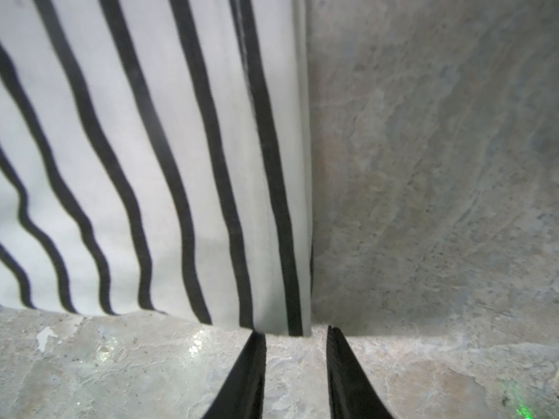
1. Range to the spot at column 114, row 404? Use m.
0.145m
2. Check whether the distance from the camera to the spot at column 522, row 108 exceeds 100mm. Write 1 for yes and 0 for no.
0
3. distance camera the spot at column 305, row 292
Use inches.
3.6in
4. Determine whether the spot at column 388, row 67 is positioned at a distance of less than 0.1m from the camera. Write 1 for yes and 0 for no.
1
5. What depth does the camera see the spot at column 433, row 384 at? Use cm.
10.6cm
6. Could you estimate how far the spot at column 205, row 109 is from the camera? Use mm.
67mm
